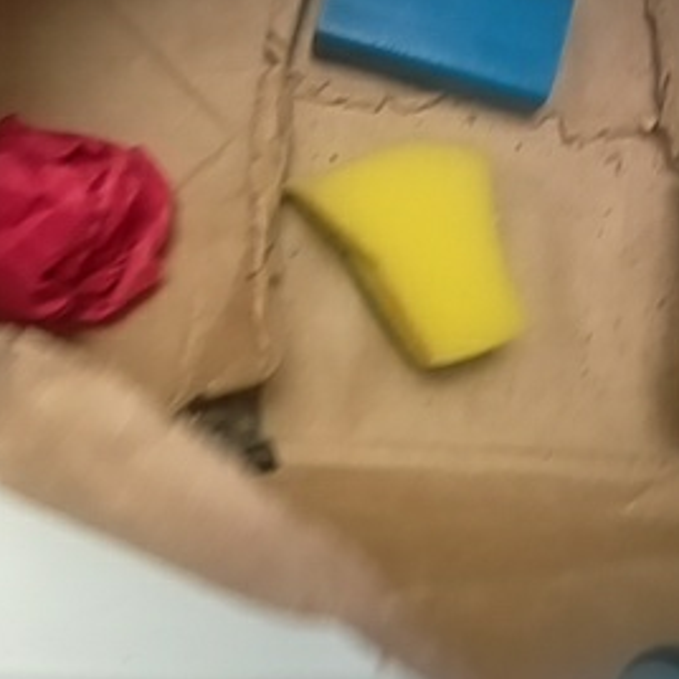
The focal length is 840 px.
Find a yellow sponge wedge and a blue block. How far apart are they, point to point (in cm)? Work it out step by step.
Yellow sponge wedge: at (406, 211), depth ≈ 20.5 cm
Blue block: at (419, 13), depth ≈ 21.1 cm
Difference across the image ≈ 5.3 cm
Depth difference = 21.1 − 20.5 = 0.6 cm
Distance = √(difference across the image² + depth difference²) = √(5.3² + 0.6²) = 5.3 cm
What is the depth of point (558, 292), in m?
0.232
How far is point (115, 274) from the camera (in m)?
0.213
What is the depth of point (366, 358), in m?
0.231
